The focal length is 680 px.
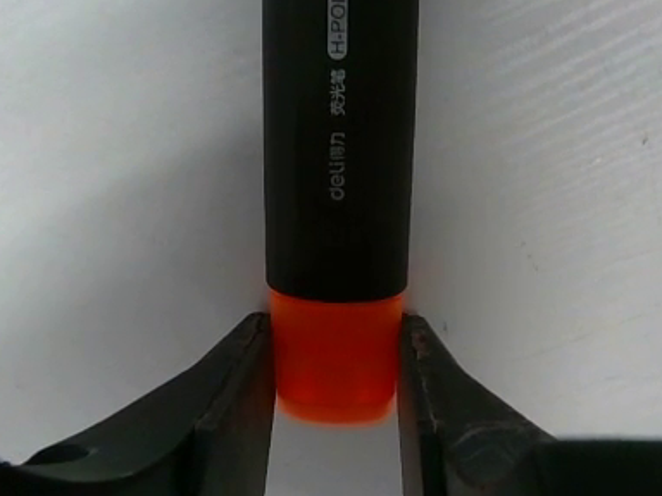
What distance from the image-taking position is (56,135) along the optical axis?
131 millimetres

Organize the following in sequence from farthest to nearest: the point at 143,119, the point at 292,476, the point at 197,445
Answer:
the point at 292,476, the point at 143,119, the point at 197,445

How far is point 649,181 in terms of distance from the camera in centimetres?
13.2

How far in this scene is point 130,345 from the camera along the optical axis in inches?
6.09

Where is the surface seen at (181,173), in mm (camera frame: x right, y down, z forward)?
(-29, -15, 134)

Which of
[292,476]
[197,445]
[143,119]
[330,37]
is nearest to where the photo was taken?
[197,445]

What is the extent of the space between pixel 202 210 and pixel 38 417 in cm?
7.2

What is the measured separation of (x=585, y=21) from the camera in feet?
0.386

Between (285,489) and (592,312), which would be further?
(285,489)

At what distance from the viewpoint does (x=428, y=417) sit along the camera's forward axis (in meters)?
0.092

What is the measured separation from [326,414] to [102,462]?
7.4cm

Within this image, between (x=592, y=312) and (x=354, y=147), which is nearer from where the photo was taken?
(x=354, y=147)

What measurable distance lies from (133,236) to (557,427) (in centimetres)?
10.9

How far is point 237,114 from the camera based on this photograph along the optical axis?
12.8cm

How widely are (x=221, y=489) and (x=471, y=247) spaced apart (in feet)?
0.230

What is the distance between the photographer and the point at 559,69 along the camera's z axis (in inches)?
4.80

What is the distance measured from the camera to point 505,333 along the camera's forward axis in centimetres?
15.0

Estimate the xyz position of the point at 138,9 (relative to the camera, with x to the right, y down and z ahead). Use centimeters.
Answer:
(-3.3, -4.2, 12.0)

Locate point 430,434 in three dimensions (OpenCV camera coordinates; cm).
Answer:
(1.3, 2.5, 9.0)

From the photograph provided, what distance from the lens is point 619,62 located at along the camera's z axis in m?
0.121

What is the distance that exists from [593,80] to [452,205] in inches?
1.39

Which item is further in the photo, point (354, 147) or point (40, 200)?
point (40, 200)

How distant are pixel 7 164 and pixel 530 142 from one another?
0.102 metres
